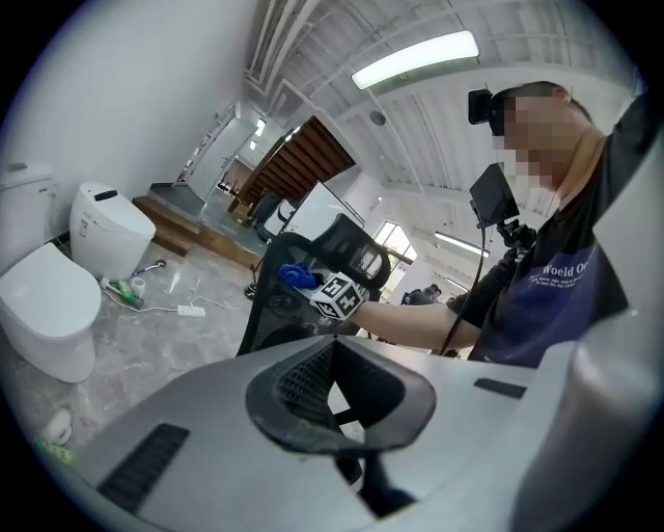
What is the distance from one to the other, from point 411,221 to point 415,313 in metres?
4.253

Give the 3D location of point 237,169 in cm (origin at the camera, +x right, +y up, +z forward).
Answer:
(-447.9, 421.2, 598.3)

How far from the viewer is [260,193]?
154.18 inches

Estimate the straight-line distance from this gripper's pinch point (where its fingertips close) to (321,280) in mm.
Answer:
325

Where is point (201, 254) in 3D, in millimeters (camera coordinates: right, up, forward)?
(-1745, 96, 1716)

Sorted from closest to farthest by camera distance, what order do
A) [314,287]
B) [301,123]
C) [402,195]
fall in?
[314,287]
[301,123]
[402,195]

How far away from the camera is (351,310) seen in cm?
34.0

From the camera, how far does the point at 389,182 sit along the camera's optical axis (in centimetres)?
297.9

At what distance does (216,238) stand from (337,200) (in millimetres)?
1887

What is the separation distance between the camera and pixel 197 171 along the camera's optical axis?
254.7 cm

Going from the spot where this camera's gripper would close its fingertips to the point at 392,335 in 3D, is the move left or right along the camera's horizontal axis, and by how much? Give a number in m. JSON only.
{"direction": "right", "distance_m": 0.129}

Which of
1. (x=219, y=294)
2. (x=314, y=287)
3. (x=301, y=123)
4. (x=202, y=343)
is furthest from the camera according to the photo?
(x=301, y=123)

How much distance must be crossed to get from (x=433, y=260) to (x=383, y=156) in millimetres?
3850

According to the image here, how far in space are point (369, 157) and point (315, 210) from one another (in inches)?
59.31

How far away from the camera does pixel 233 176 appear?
6.047 meters

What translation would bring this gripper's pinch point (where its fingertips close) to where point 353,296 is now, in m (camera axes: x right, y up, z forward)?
(0.033, -0.024, 0.228)

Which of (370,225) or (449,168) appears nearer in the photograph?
(449,168)

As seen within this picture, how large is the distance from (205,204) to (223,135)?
5.349 feet

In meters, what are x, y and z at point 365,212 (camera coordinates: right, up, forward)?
(0.665, 1.044, 3.245)

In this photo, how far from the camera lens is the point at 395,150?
2122 millimetres

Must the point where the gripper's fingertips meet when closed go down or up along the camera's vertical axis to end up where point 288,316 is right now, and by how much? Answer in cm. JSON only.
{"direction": "down", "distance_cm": 12.5}

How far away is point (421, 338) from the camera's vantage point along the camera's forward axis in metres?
0.307

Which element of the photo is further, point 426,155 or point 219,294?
point 426,155

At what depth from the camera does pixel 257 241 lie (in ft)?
9.386

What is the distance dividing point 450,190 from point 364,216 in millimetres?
1719

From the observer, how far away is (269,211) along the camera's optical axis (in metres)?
3.637
